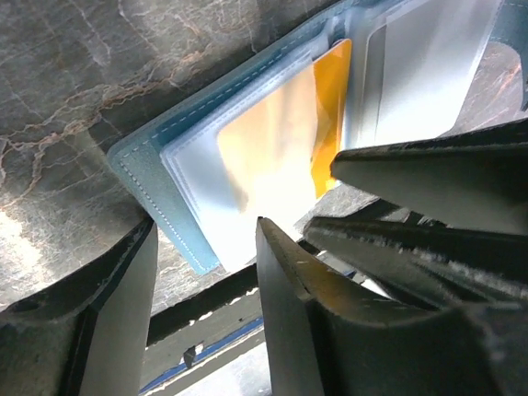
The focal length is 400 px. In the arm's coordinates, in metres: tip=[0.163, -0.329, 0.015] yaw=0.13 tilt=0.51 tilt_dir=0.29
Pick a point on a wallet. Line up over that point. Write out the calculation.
Wallet: pixel (373, 18)
Spot straight below the gripper: (205, 225)
Offset right in the image ≈ 0.054 m
Offset up in the image ≈ 0.070 m
Image right, in the arm's axes = (cos(yaw), sin(yaw)) = (cos(0.13), sin(0.13)) = (0.992, 0.130)
Image up, in the arm's axes = (-sin(yaw), cos(yaw)) = (-0.130, 0.992)
Move = offset right · image right + offset up · image up = 0.054 · (0.992, 0.130) + 0.070 · (-0.130, 0.992) = (0.044, 0.076) m
Target = tip + move = (0.163, -0.329) + (0.044, 0.076) = (0.207, -0.253) m
Length of the move = √(0.044² + 0.076²) = 0.088 m
Lined up to begin with (within 0.02 m)? 0.088 ≥ 0.02, so no
